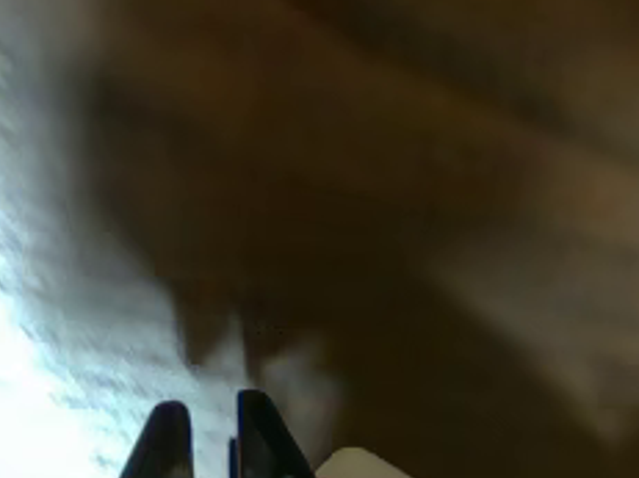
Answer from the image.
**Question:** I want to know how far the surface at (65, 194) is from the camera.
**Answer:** 0.10 meters

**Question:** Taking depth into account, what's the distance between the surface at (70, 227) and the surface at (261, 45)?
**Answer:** 0.03 meters

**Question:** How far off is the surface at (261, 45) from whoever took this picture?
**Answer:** 0.09 meters

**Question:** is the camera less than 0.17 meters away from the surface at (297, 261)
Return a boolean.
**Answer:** true

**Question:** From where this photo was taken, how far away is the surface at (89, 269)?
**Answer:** 0.10 meters

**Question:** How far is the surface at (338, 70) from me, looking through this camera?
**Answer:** 0.10 meters

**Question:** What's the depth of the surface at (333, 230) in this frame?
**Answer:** 0.10 meters

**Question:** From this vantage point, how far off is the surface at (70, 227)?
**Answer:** 0.10 meters

